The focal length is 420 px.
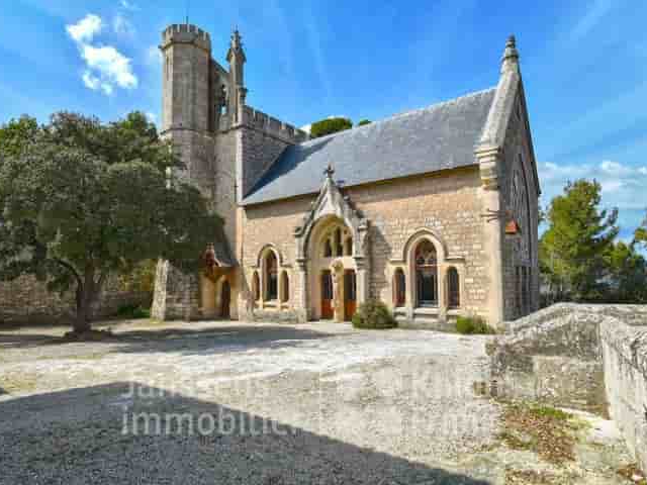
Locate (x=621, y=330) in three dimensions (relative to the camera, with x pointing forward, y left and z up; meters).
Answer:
(4.21, -2.98, -0.89)

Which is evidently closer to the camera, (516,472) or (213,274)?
(516,472)

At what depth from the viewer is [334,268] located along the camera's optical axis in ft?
56.4

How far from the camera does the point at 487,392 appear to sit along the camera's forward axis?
19.9ft

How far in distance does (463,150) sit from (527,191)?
4860 mm

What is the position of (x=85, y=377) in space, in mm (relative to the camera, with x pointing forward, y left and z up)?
(7594, 4361, -2473)

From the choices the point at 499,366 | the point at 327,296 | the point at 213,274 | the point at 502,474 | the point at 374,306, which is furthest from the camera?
the point at 213,274

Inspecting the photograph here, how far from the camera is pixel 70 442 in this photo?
173 inches

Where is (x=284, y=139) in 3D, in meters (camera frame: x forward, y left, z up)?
(23.46, 2.19, 5.78)

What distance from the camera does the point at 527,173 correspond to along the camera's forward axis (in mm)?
17585

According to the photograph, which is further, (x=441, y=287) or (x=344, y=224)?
(x=344, y=224)

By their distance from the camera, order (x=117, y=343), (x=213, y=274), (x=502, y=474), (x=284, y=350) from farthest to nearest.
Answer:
(x=213, y=274) → (x=117, y=343) → (x=284, y=350) → (x=502, y=474)

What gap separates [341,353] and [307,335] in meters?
3.60

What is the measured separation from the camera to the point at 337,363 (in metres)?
8.41

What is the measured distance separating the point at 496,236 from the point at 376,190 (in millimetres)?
4858

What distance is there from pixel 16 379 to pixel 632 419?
926 centimetres

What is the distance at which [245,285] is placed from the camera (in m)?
20.2

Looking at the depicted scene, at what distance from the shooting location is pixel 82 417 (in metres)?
5.19

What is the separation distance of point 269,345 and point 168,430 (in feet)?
21.7

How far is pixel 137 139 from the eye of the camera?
48.3ft

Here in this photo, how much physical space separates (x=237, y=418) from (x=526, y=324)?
5212 mm

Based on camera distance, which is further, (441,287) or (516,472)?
(441,287)

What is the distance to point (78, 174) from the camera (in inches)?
446
